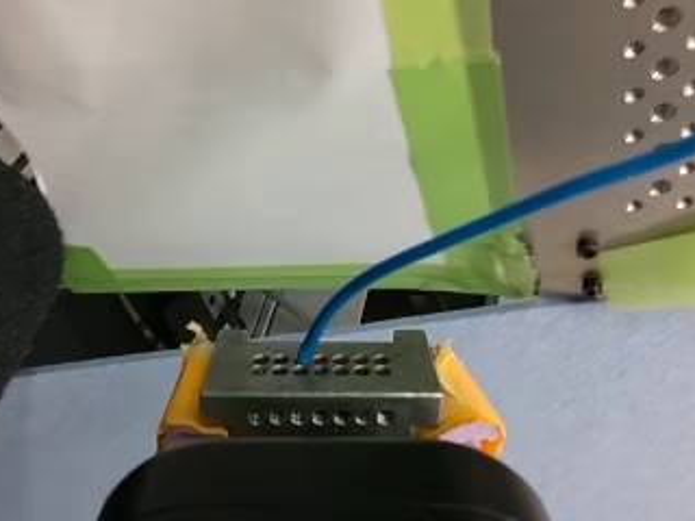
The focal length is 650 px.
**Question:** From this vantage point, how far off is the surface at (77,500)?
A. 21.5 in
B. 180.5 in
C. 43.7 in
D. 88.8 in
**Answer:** A

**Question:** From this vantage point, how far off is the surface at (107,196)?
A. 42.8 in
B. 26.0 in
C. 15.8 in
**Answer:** C

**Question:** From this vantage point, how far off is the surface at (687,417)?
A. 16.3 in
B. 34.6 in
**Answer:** A

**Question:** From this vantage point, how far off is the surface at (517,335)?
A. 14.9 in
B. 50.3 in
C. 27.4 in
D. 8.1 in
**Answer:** A

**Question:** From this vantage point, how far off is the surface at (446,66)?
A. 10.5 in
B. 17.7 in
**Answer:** A

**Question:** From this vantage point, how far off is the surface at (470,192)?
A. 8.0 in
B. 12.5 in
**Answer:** B

